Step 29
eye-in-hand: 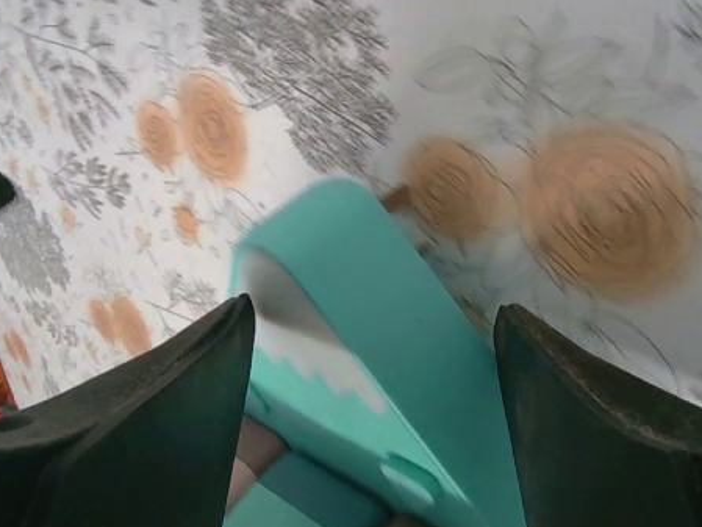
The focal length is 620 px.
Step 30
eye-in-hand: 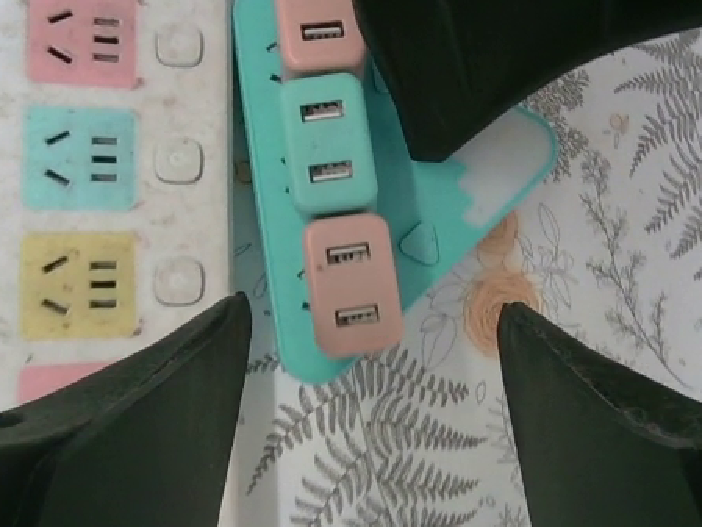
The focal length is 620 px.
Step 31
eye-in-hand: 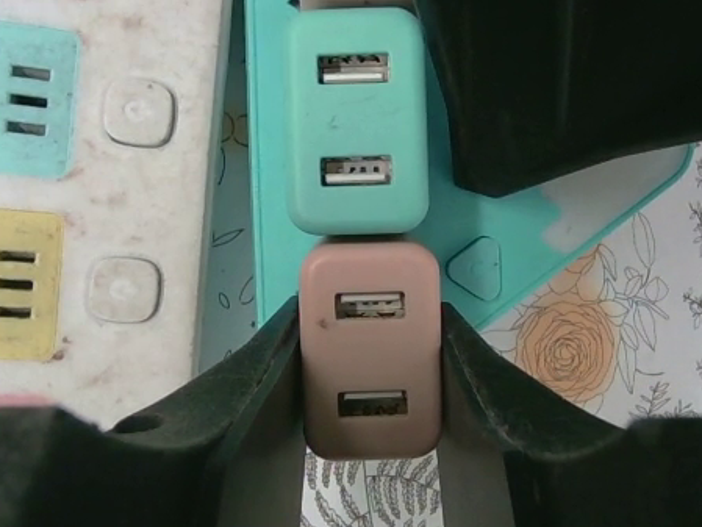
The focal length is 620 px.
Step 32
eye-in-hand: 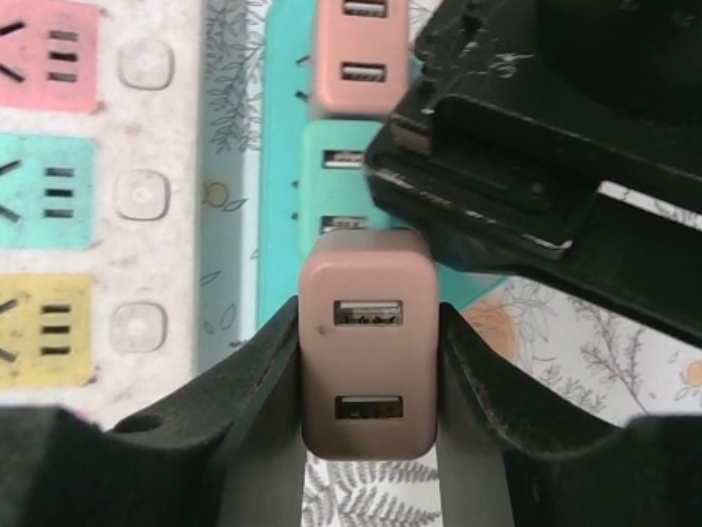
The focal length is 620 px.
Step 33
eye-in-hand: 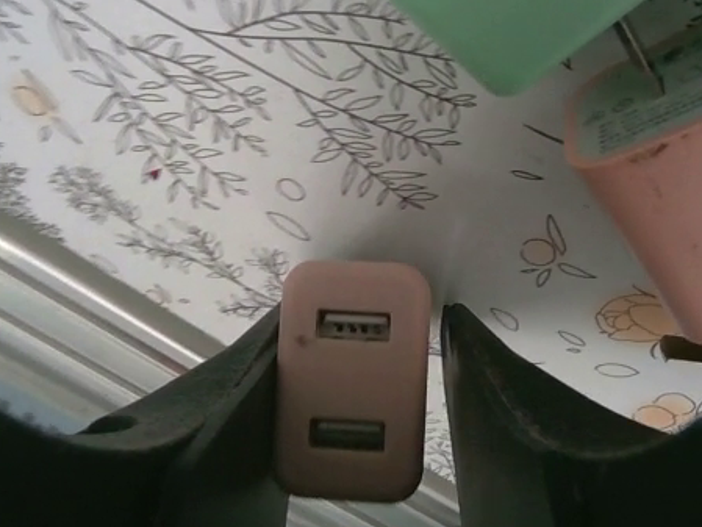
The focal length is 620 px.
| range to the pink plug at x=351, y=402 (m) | 0.111 |
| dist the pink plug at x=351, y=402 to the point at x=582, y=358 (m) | 0.069 |
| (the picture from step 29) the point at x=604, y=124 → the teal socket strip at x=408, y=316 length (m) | 0.059 |
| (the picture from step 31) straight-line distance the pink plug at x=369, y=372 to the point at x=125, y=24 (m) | 0.099 |
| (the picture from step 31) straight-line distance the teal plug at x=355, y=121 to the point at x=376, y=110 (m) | 0.004 |
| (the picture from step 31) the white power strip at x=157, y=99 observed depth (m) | 0.145 |
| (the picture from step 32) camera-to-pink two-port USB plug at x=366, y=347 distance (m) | 0.113 |
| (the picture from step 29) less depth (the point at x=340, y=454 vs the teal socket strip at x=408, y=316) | teal socket strip at x=408, y=316 |
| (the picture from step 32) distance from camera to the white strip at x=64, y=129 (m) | 0.190 |
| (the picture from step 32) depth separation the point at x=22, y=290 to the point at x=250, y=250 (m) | 0.051 |
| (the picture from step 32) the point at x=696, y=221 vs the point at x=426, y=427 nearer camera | point at x=426, y=427 |
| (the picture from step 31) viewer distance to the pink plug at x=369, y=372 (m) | 0.113 |
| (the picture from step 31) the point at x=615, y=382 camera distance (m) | 0.215 |
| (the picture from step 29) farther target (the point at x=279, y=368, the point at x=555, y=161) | point at x=279, y=368 |
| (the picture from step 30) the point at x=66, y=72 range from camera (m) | 0.206 |
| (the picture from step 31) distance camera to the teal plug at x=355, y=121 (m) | 0.107 |
